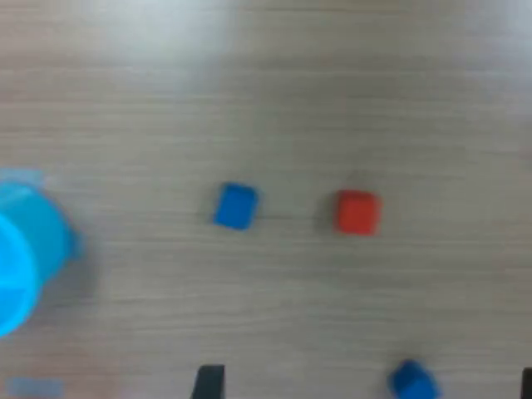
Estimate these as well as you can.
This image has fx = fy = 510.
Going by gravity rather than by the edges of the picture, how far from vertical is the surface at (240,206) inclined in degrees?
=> 85°
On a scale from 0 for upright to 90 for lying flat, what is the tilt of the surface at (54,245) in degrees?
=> 6°
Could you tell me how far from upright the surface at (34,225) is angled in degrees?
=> 8°
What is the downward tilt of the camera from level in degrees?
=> 75°
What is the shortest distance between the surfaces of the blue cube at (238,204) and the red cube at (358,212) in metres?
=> 0.056 m
